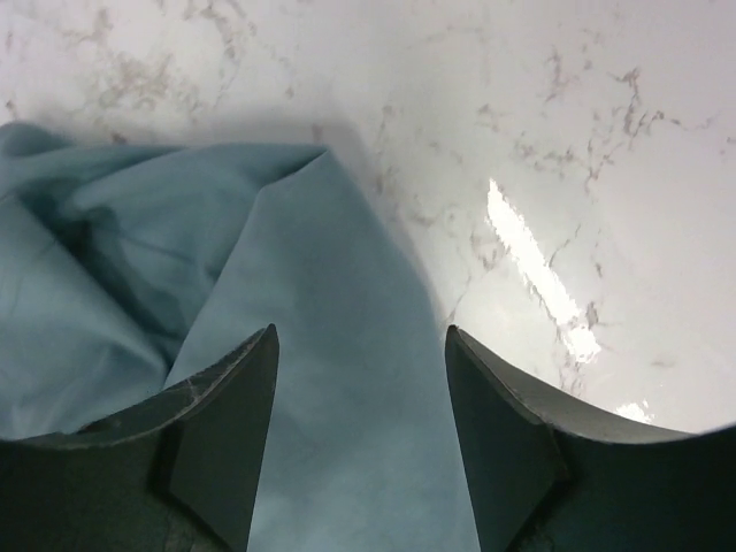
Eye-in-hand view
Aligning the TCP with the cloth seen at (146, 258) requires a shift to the left.
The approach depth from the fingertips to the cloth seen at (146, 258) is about 0.054 m.
